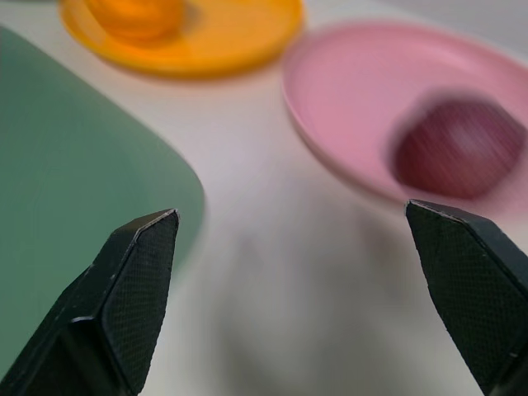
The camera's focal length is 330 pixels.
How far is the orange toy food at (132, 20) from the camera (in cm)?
26.0
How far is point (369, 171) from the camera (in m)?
0.195
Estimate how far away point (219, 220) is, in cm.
17.5
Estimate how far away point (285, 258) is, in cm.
16.4
